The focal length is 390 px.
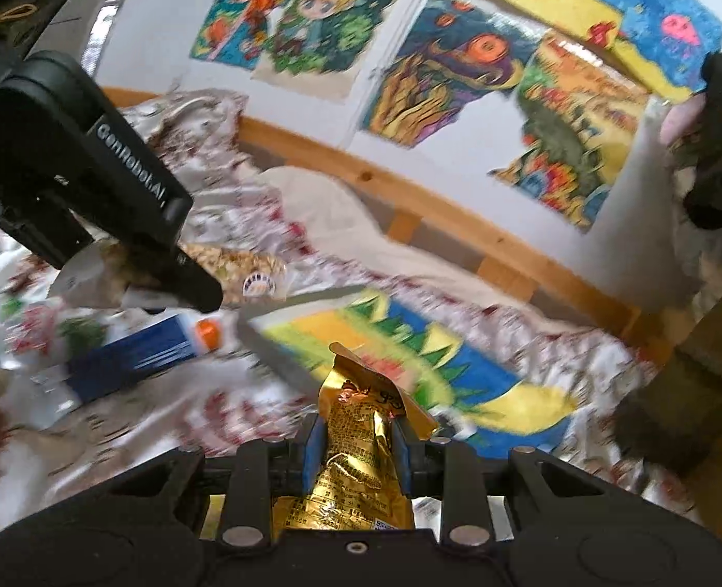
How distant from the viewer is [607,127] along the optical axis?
0.626 metres

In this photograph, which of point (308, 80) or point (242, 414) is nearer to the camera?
point (242, 414)

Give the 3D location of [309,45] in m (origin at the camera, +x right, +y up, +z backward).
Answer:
(-0.117, 0.583, -0.764)

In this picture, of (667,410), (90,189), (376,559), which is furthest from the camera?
(667,410)

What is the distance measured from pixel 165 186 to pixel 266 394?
0.266 metres

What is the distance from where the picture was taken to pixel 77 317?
28.1cm

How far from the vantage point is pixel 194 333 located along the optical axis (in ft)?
1.116

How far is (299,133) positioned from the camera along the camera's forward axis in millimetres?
772

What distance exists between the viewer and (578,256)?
711mm

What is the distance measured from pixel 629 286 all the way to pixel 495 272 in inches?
12.40

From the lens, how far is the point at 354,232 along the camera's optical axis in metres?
0.712

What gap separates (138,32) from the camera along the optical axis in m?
0.884

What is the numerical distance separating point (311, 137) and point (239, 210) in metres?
0.295

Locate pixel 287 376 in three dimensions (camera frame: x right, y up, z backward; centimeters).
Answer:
(-7.3, -8.2, -37.3)

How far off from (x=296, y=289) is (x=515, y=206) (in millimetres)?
477

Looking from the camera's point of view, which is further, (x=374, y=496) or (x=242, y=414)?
(x=242, y=414)

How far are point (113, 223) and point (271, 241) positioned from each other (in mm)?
491

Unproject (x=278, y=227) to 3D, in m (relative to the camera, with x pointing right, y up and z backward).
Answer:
(-0.135, 0.109, -0.618)

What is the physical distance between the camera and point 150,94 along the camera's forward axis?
2.056ft

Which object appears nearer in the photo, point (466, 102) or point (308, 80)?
point (466, 102)

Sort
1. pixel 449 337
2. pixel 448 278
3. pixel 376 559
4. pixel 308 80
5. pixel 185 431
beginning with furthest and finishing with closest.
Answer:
pixel 308 80 > pixel 448 278 > pixel 449 337 > pixel 185 431 > pixel 376 559

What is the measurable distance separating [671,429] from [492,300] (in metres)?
0.384

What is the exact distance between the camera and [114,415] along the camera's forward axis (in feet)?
0.796
